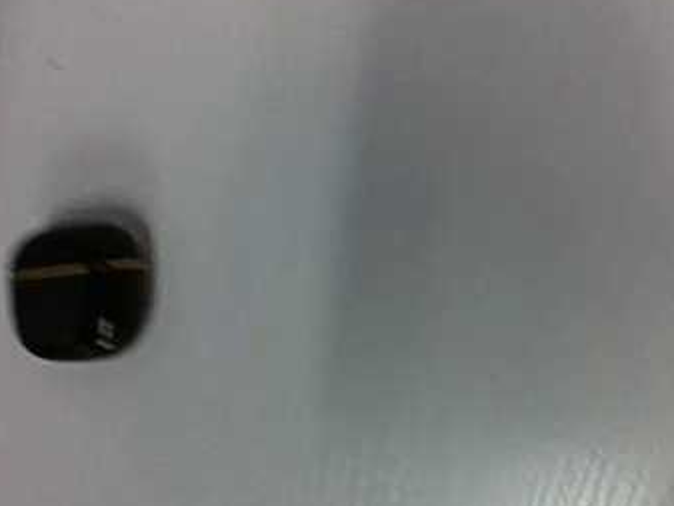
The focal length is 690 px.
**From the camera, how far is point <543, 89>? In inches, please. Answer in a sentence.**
From where the picture was taken, point <543, 89> is about 7.1 inches away.

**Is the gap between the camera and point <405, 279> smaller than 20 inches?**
yes

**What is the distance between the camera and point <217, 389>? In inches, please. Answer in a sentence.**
From where the picture was taken, point <217, 389> is about 8.4 inches away.

